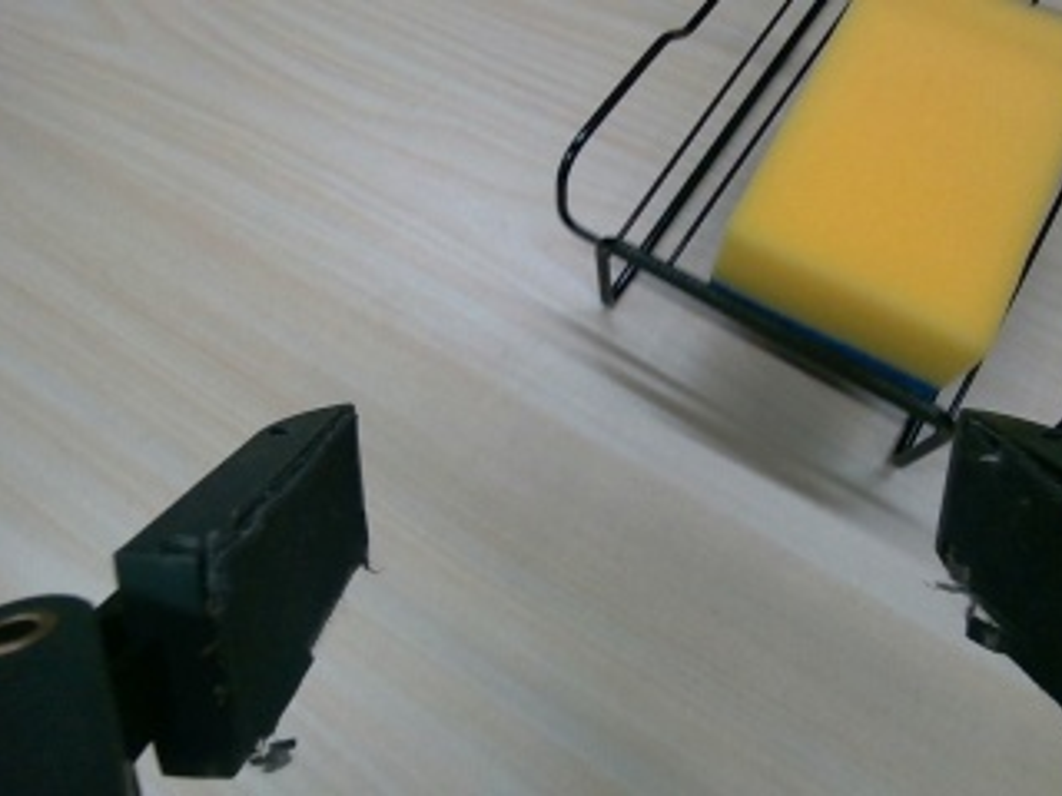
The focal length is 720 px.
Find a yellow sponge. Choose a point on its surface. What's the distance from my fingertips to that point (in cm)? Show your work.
Where the fingertips would meet: at (642, 453), depth ≈ 11.2 cm
Yellow sponge: at (887, 217), depth ≈ 18.0 cm
Forward = object depth - fingertip depth = 18.0 - 11.2 = 6.8 cm
Right of the fingertips ≈ 6.7 cm
Down from the fingertips ≈ -5.4 cm
Distance = √(forward² + right² + down²) = √(6.8² + 6.7² + (-5.4)²) = 11.0 cm
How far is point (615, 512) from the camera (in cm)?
22.4
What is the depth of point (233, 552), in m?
0.066
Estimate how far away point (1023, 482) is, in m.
0.078
